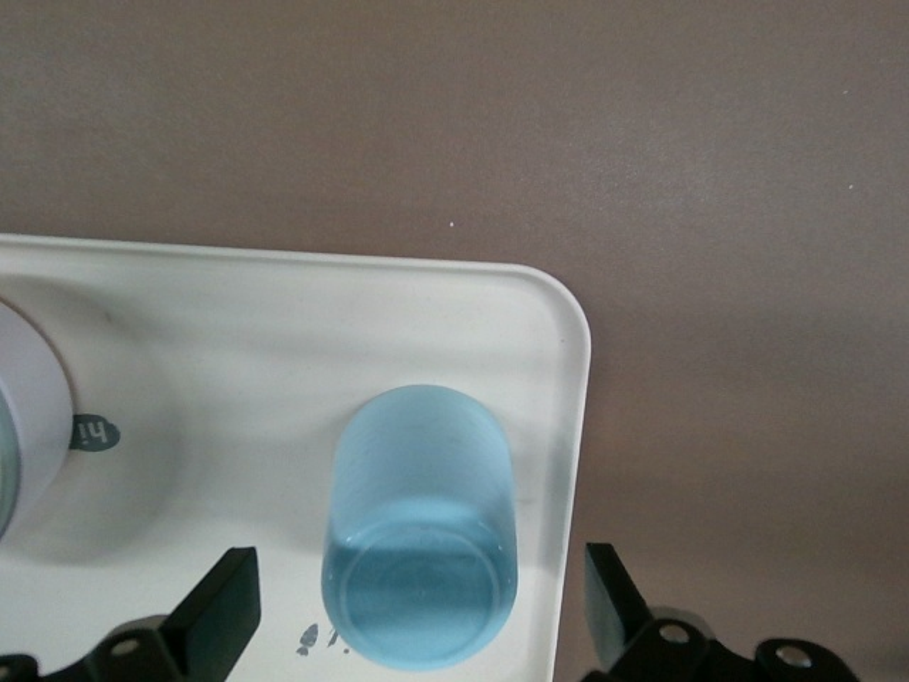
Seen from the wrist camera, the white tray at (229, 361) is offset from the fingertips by 8.1 cm left.
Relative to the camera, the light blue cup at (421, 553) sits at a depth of 14.3 cm.
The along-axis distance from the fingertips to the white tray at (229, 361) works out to 5.9 cm.
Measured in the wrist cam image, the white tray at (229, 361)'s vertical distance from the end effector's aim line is 5.2 cm up.
